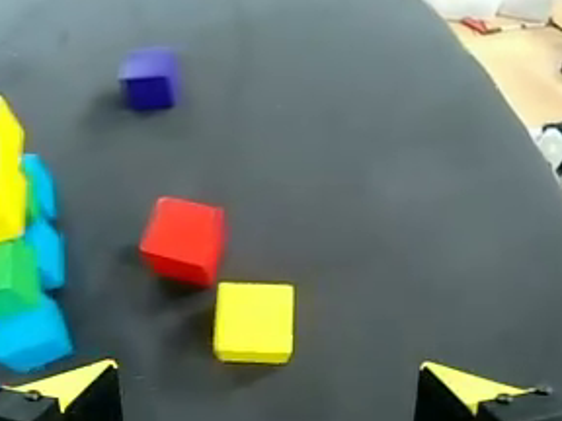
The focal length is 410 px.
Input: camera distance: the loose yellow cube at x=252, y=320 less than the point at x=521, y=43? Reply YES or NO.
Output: YES
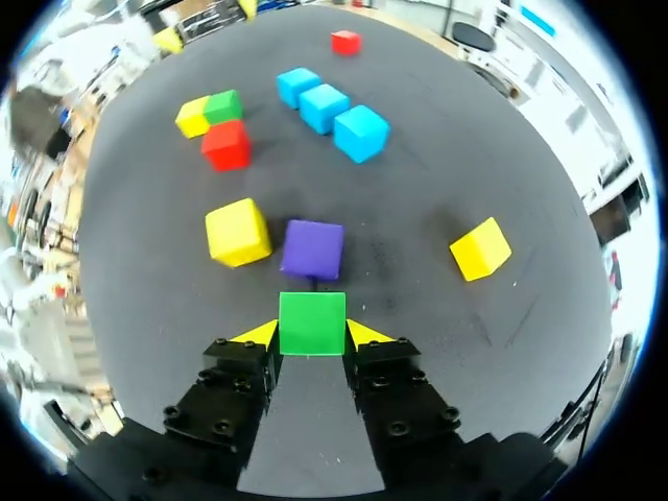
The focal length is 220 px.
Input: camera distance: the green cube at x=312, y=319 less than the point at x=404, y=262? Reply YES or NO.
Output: YES
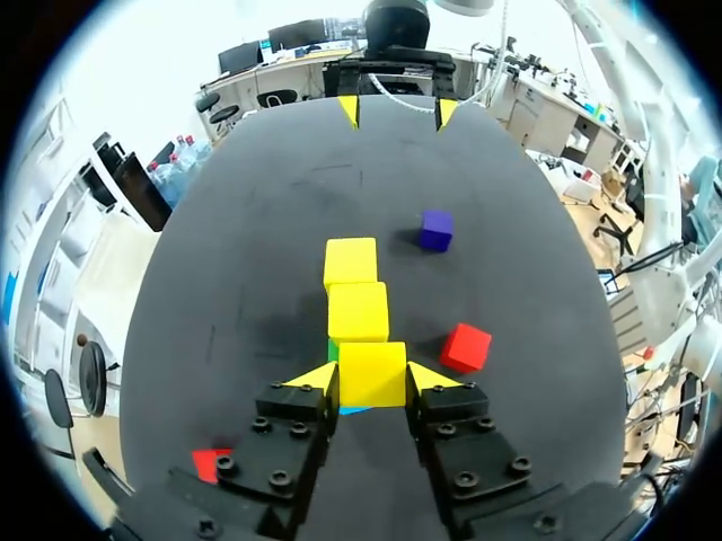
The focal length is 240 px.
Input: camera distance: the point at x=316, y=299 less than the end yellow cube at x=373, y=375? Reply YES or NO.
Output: NO
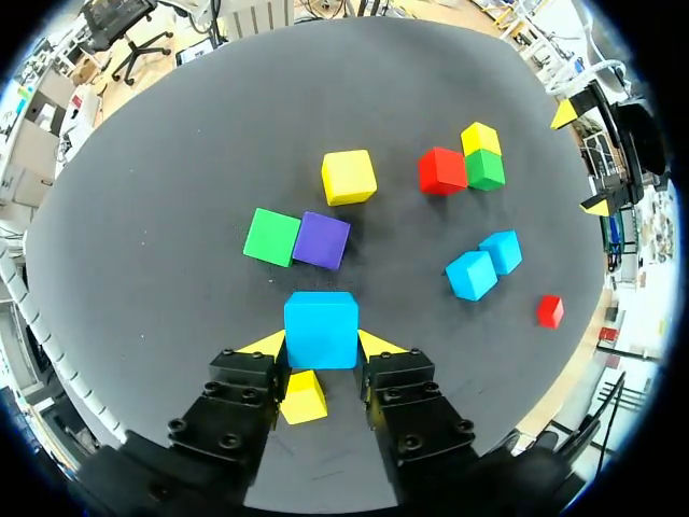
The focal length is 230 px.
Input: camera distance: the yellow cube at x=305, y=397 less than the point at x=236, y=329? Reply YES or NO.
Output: YES
